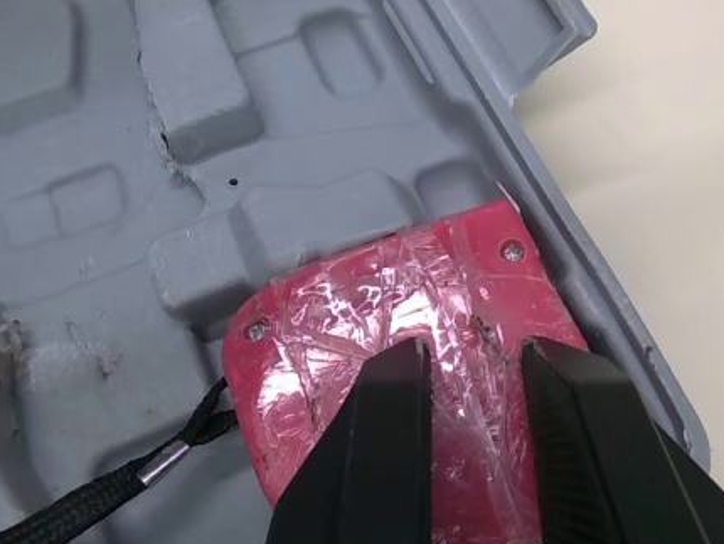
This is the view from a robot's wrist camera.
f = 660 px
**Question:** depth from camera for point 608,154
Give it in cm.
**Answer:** 13.8 centimeters

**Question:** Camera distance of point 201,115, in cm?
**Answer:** 12.6 centimeters

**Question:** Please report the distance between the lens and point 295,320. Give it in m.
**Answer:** 0.105 meters

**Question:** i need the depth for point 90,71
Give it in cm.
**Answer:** 14.5 centimeters

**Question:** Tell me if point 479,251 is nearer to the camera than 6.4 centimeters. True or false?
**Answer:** false

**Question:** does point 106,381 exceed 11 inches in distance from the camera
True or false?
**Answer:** false

